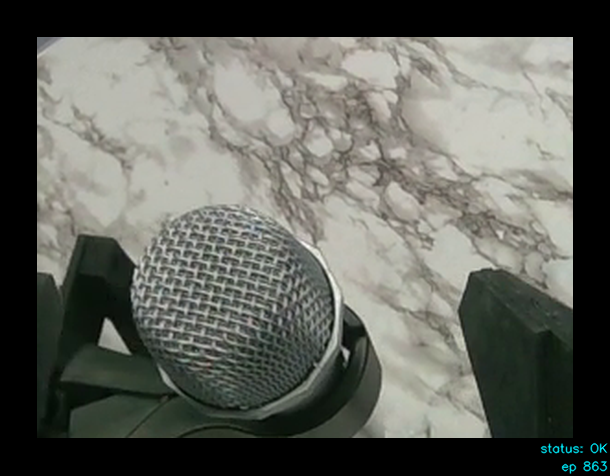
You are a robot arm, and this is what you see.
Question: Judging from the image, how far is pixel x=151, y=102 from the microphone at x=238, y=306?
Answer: 515 mm

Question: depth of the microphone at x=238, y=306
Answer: 205 mm

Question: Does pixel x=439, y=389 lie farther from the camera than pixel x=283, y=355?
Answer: yep

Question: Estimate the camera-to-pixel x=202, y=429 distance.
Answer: 239 mm

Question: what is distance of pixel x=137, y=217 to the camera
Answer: 626 mm

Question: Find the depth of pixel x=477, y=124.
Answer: 632 mm

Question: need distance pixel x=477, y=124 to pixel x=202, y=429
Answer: 464 mm

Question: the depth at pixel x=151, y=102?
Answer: 681 mm

